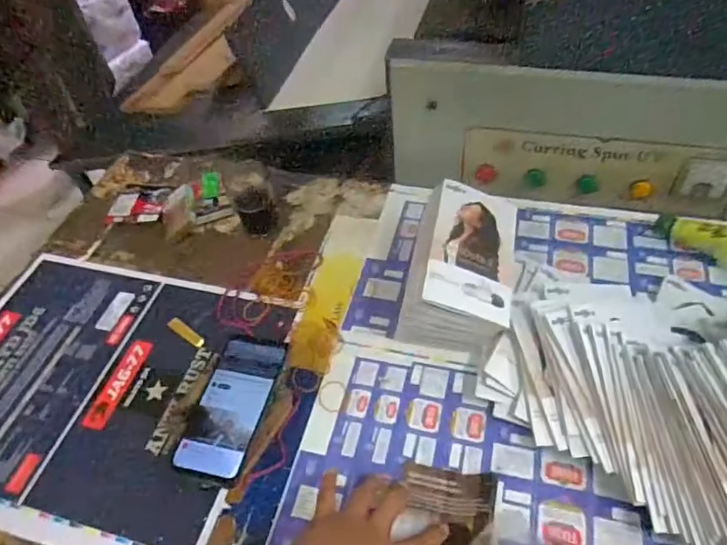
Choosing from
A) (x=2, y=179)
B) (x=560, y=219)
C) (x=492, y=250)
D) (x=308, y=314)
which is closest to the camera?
(x=492, y=250)

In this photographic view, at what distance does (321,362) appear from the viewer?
2.065 ft

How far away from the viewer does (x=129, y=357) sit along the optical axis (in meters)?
0.655

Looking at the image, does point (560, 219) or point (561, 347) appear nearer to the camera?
point (561, 347)

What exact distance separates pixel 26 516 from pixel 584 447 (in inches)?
22.55

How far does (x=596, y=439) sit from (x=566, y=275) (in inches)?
8.61

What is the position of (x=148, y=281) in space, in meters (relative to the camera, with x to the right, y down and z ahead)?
(-0.299, 0.012, 0.733)

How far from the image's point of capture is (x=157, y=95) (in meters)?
1.410

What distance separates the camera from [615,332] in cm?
55.7

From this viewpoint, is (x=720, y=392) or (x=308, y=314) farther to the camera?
(x=308, y=314)

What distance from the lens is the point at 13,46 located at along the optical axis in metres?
1.913

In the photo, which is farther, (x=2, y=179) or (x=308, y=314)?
(x=2, y=179)

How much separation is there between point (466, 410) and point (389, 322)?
14.5 cm

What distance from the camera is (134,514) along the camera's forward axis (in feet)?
1.770

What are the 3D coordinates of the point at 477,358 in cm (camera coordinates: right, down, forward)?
(13.2, 10.0, 60.2)

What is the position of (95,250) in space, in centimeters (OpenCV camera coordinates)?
(-39.5, -3.2, 77.6)

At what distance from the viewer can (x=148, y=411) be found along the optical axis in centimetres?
61.3

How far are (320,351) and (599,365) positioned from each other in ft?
1.031

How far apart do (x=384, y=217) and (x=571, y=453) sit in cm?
41.0

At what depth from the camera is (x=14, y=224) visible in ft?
6.591

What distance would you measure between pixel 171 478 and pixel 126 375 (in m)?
0.151

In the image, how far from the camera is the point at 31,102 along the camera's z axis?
199.1cm

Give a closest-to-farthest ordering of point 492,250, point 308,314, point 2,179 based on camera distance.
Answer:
1. point 492,250
2. point 308,314
3. point 2,179
